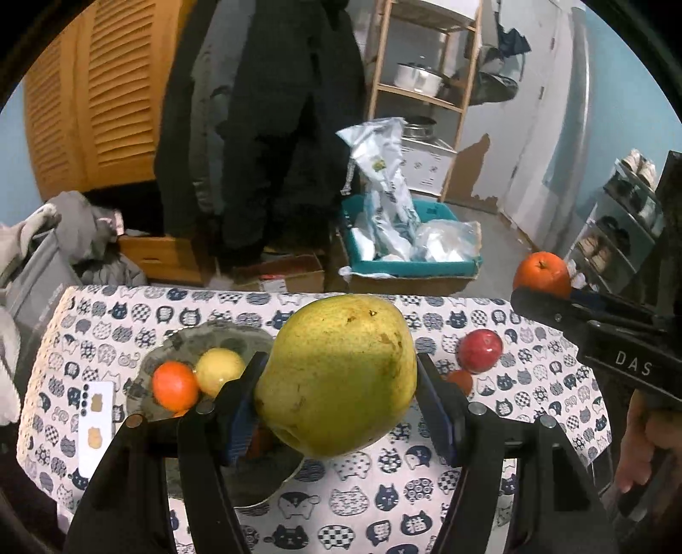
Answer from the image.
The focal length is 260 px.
**If I'm looking through this camera, how far away is the grey plate at (171, 354)? Write 'n/a' for anything that's not in the picture.**
About 32.5 cm from the camera.

**Which has the larger depth value, the spot at (264, 228) or the spot at (490, 108)?**
The spot at (490, 108), by depth.

